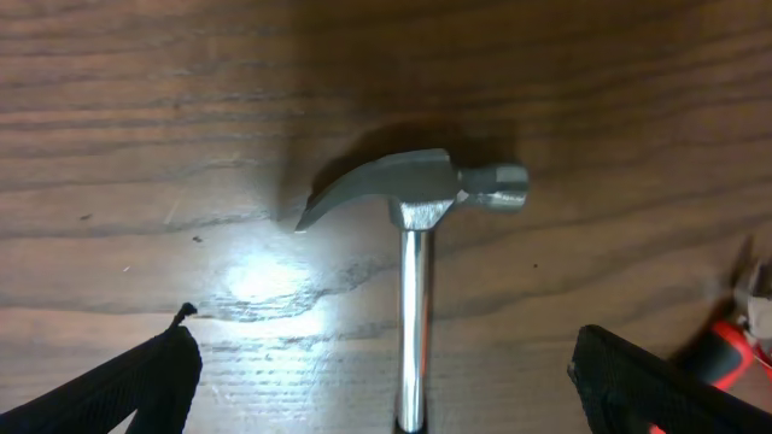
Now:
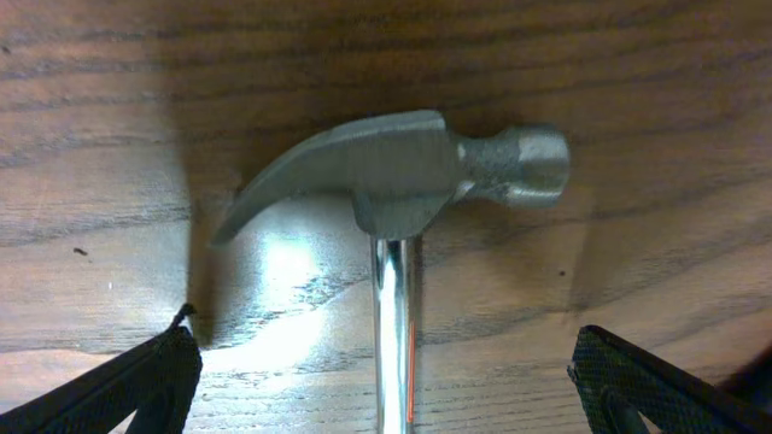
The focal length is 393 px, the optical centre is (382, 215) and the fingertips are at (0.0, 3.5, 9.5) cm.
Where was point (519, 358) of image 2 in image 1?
[505, 334]
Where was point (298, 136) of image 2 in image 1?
[354, 163]
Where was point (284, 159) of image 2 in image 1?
[344, 178]
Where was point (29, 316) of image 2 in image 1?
[154, 286]
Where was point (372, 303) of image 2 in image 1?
[398, 285]
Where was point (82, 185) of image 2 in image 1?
[205, 193]
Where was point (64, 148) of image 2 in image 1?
[198, 169]
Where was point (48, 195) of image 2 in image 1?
[182, 200]
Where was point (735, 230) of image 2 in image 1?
[659, 238]
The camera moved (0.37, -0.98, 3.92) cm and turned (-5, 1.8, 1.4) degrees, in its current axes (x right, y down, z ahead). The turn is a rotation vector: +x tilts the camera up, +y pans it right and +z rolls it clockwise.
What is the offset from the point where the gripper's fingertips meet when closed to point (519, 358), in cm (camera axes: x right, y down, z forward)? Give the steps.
In image 1: (505, 334)
Lens distortion: small
With the camera's turn undone = (505, 334) rotated by (5, -1.8, -1.4) degrees = (491, 294)
Disparity in y = 294 - 358 = -64 px
Pixels from centre = 294 - 215 = 79 px
Depth = (focal length * move down - pixels from centre * move ahead) / disparity = (393 * (-0.98) - 79 * 3.92) / (-64) = (-385.14 - 309.68) / (-64) = -694.82 / (-64) = 10.9 cm
Right of the camera = (x - centre x) * depth / focal length = (519 - 382) * 10.9 / 393 = 3.8 cm
Down from the camera = (y - centre y) * depth / focal length = (358 - 215) * 10.9 / 393 = 4.0 cm
Offset = (right, down, depth) - fingertips = (3.8, 4.0, 10.9) - (0.0, 3.5, 9.5) = (3.8, 0.5, 1.4) cm
Would closing now pinch that exact spot? maybe
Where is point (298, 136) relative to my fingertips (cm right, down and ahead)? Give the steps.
In image 1: (354, 163)
Lens distortion: small
With the camera's turn undone = (354, 163) rotated by (5, -1.8, -1.4) degrees = (339, 128)
Disparity in x = 339 - 298 = 41 px
Pixels from centre = 339 - 382 = -43 px
Depth = (focal length * move right - pixels from centre * move ahead) / disparity = (393 * 0.37 - (-43) * 3.92) / 41 = (145.41 - (-168.56)) / 41 = 313.97 / 41 = 7.7 cm
Right of the camera = (x - centre x) * depth / focal length = (298 - 382) * 7.7 / 393 = -1.6 cm
Down from the camera = (y - centre y) * depth / focal length = (136 - 215) * 7.7 / 393 = -1.5 cm
Offset = (right, down, depth) - fingertips = (-1.6, -1.5, 7.7) - (0.0, 3.5, 9.5) = (-1.6, -5.0, -1.8) cm
Would closing now pinch that exact spot? no
